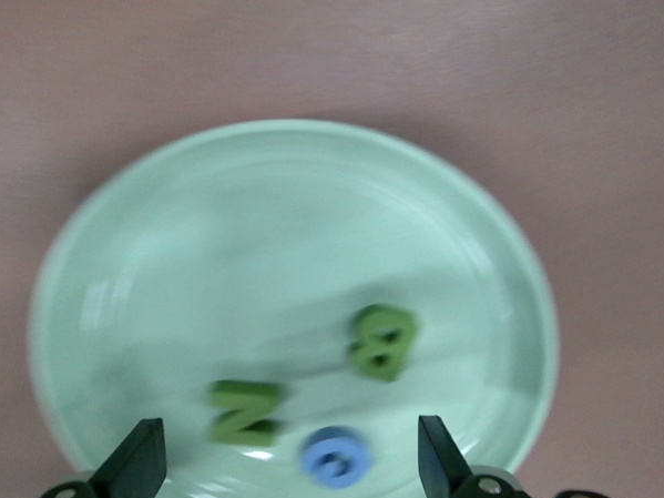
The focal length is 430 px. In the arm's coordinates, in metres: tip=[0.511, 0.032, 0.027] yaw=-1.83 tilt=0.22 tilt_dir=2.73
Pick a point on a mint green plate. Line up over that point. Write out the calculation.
Mint green plate: at (230, 257)
Going straight down, the gripper lands at: (296, 379)
Gap right in the picture ≈ -0.025 m
Gap up in the picture ≈ 0.058 m
Picture right, in the arm's axes = (cos(yaw), sin(yaw)) = (cos(-1.83), sin(-1.83)) = (-0.256, -0.967)
Picture up, in the arm's axes = (-sin(yaw), cos(yaw)) = (0.967, -0.256)
Move = gap right × picture right + gap up × picture up = -0.025 × (-0.256, -0.967) + 0.058 × (0.967, -0.256) = (0.062, 0.009) m
Target = tip + move = (0.511, 0.032) + (0.062, 0.009) = (0.573, 0.041) m
Distance to move = √(0.062² + 0.009²) = 0.063 m
Lined up before the move (within 0.02 m)? 0.063 ≥ 0.02, so no
